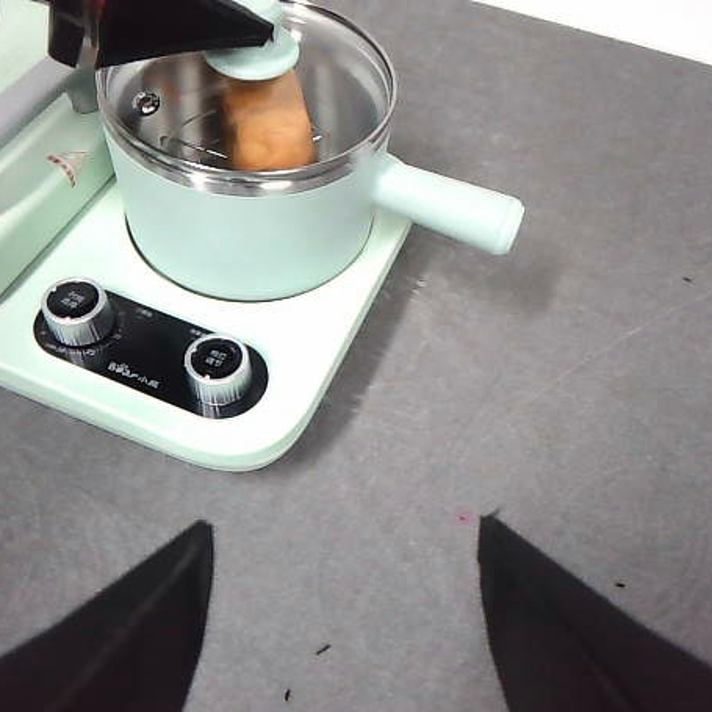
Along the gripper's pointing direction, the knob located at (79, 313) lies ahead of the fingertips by 250 mm.
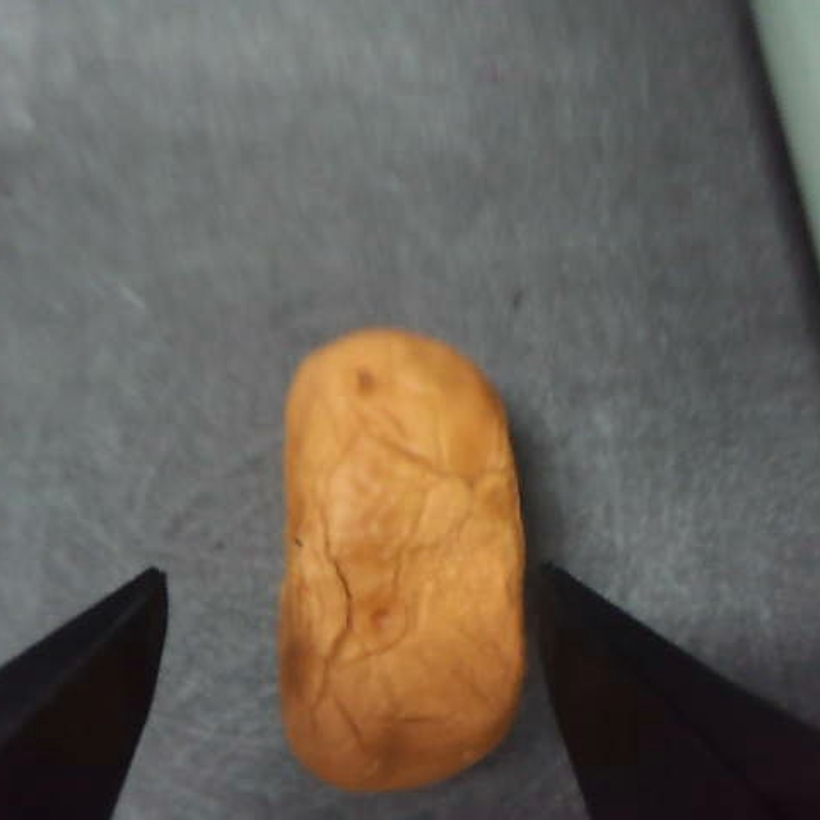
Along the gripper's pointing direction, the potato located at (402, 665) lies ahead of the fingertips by 9 mm.
